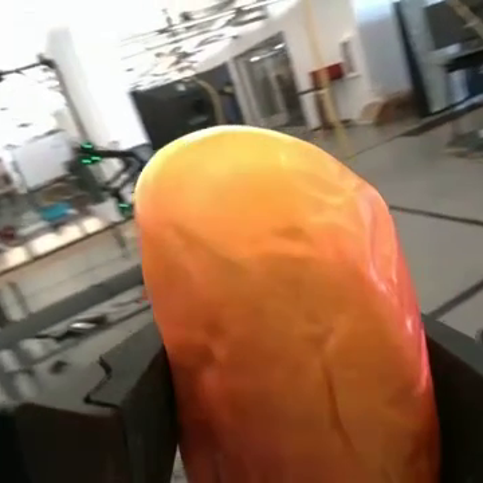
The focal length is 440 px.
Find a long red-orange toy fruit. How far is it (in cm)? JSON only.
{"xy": [282, 309], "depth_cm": 7.5}
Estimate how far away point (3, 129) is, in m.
3.28
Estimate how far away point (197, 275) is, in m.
0.08
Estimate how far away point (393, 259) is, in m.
0.08
